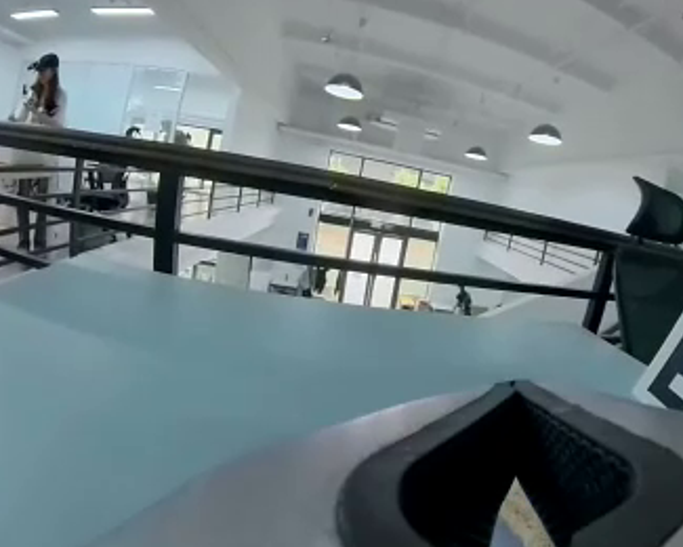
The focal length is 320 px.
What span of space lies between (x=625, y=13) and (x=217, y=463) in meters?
4.86

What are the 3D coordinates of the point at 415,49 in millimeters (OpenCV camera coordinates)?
(1098, -3955, 4615)

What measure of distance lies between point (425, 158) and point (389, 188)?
21.123ft

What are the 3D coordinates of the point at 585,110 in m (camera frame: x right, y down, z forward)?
(4.416, -3.017, 4.146)

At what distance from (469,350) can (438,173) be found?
22.528 feet

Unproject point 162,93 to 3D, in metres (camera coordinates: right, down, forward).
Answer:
(-3.288, -2.911, 4.900)

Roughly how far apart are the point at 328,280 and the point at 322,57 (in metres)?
5.84

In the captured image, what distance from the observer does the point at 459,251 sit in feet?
24.11

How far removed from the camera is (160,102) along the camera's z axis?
16.214 ft

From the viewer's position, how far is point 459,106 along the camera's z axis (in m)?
5.73

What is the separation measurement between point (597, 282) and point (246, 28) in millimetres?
5455

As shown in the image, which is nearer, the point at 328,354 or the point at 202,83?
the point at 328,354

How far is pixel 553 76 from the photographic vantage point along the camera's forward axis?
3780 mm

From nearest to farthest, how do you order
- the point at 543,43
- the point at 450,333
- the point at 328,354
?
the point at 328,354
the point at 450,333
the point at 543,43

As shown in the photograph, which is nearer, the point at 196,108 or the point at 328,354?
the point at 328,354

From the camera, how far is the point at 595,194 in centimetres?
407.7

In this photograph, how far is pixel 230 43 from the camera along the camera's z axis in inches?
152.82

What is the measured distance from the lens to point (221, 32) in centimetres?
360.7

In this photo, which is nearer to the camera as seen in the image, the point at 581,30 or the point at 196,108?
the point at 581,30

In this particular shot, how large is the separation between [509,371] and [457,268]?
7.52m

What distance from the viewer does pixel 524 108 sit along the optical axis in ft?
16.78

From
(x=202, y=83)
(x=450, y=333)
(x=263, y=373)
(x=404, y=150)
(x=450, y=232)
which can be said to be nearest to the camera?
(x=263, y=373)

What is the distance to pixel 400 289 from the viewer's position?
9033mm
